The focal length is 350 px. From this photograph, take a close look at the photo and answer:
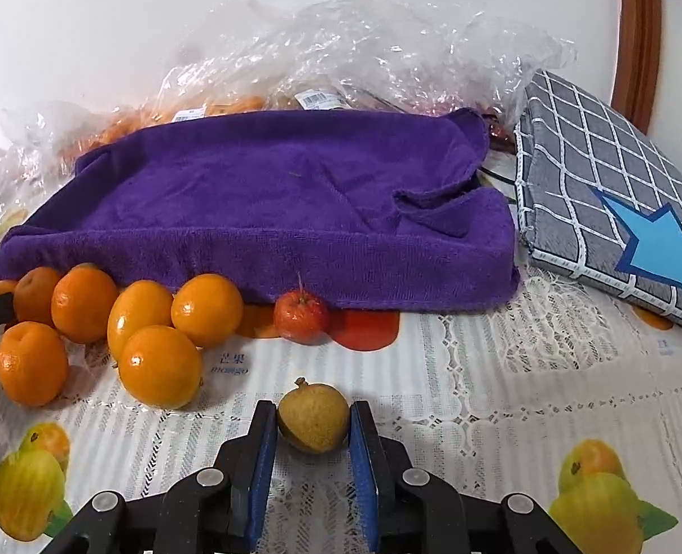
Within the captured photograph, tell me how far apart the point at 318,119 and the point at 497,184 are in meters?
0.17

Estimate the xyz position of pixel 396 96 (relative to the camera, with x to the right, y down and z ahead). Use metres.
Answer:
(0.061, -0.191, 0.330)

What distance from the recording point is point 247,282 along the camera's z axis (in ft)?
0.53

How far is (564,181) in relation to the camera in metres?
0.24

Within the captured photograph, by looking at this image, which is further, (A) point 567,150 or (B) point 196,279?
(A) point 567,150

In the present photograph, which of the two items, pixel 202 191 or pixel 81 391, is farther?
pixel 202 191

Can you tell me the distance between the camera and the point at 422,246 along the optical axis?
142mm

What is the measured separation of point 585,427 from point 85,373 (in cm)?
23.9

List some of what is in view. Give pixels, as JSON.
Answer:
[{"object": "white lace-patterned plastic tablecloth", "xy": [504, 368]}, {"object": "blue star", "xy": [628, 205]}]

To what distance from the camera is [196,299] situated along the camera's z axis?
0.451 feet

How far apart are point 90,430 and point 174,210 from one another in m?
0.17

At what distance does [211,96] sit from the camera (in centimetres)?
36.5

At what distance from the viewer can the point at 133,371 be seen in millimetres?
108

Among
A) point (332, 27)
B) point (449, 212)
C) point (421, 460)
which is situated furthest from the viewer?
point (332, 27)

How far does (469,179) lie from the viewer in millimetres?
203

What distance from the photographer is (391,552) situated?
56mm

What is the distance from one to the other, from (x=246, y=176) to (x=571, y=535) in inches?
11.86

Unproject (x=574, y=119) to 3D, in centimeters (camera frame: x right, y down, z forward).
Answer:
(24.4, -17.2, 27.5)
